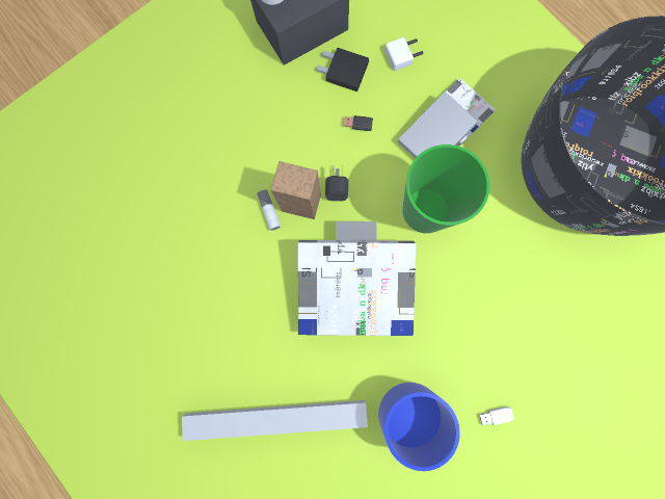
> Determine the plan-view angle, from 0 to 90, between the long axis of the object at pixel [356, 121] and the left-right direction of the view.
~7°
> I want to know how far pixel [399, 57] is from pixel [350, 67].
~6.4 centimetres
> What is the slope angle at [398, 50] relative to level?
~0°
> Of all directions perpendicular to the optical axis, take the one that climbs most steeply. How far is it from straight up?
~81°
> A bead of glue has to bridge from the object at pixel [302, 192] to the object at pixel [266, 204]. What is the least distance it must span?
~0.8 centimetres
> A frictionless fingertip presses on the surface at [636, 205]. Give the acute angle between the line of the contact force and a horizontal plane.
~90°
